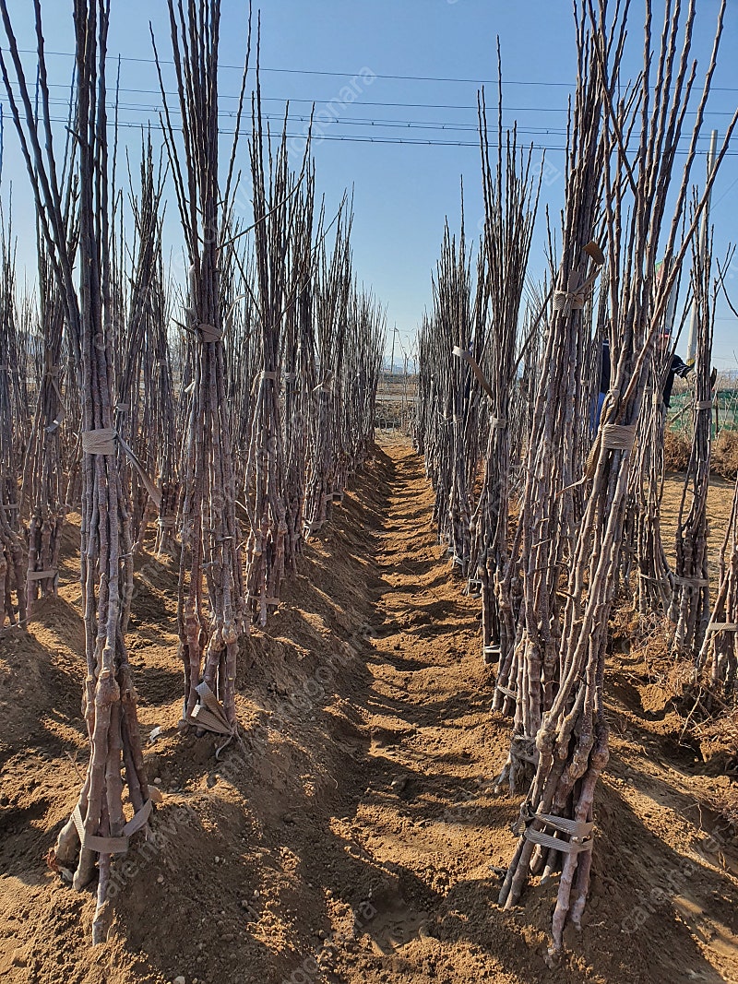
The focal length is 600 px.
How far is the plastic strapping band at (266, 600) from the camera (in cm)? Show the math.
Opposite edges: (246, 598), (280, 601)
Actual span ≈ 22.1 cm
Apparent span = √((280 - 246)² + (601 - 598)²) = 34 px
Depth = focal length × actual span / apparent span = 600 × 22.1 / 34 = 390.0 cm
